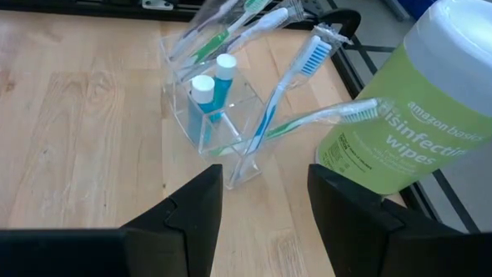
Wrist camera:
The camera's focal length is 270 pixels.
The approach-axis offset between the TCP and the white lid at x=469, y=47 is 84 millimetres.
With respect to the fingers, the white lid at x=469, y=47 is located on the right.
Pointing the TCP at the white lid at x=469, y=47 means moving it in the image up.
